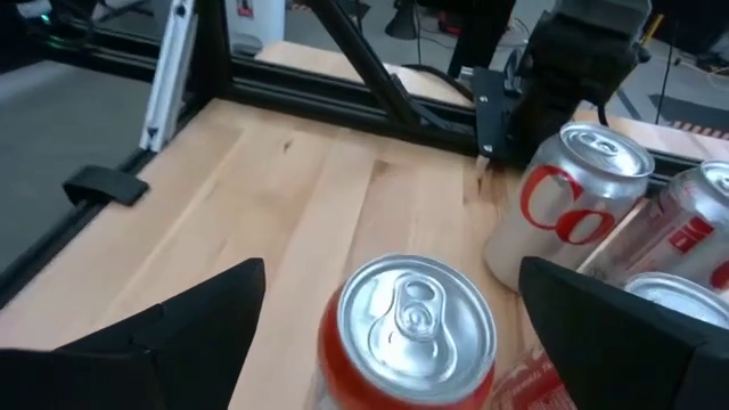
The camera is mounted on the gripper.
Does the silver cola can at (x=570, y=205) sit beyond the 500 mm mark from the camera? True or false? False
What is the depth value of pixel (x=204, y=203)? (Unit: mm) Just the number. 307
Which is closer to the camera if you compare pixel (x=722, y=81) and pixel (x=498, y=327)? pixel (x=498, y=327)
